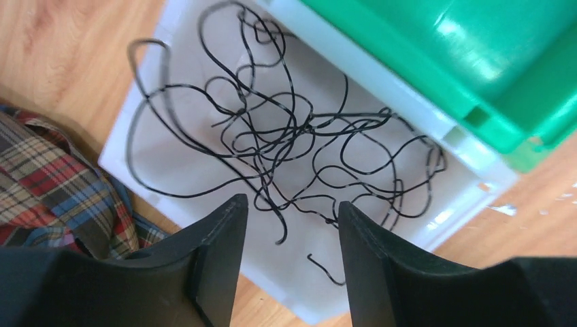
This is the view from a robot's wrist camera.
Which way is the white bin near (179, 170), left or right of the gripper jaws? Left.
